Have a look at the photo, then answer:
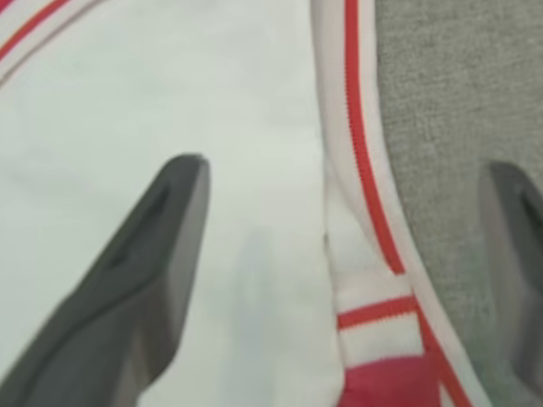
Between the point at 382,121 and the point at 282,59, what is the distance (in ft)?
0.093

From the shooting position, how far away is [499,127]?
0.508ft

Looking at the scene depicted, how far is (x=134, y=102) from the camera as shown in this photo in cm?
16.5

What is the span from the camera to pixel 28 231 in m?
0.169

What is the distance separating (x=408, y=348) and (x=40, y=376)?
8.4 centimetres

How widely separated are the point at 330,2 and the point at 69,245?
0.083m

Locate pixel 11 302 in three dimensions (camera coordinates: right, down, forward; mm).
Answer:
(-59, 22, 167)

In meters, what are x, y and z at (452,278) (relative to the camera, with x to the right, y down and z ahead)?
(0.040, 0.016, 0.151)

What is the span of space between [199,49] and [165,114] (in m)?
0.017

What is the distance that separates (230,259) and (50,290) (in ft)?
0.141

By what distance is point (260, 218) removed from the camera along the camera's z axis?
155 millimetres

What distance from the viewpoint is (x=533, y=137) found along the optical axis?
0.152 meters

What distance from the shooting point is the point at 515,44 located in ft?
0.518

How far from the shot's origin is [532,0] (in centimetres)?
15.9

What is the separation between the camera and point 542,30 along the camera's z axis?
0.515ft

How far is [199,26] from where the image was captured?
0.528ft

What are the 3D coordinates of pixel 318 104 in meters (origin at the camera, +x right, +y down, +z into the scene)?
(0.011, -0.023, 0.158)
